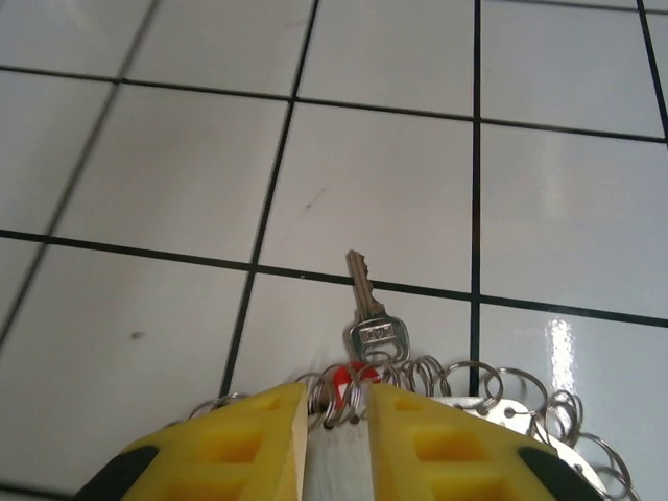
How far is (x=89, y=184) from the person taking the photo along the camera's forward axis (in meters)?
0.206

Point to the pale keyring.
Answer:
[492,395]

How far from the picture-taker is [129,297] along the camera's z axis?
183 millimetres

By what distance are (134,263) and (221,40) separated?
0.477ft

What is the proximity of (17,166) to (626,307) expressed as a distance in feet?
0.989

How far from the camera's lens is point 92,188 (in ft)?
0.672

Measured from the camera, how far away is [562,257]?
18.9 centimetres

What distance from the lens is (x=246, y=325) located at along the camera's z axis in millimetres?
178

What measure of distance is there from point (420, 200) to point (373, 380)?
0.290ft

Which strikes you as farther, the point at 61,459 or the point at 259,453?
the point at 61,459

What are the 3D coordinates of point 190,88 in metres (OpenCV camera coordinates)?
(-0.080, -0.093, 0.231)

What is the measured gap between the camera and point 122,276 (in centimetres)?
18.7

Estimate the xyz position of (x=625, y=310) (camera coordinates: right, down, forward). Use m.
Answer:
(0.129, 0.025, 0.179)

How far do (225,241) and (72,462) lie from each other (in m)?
0.106

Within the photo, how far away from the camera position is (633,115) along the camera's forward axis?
22.1cm

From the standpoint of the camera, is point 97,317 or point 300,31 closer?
point 97,317

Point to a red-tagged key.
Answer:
(367, 314)

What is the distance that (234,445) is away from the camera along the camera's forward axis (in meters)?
0.072

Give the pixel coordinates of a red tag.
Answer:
[351,374]

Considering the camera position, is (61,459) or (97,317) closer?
(61,459)
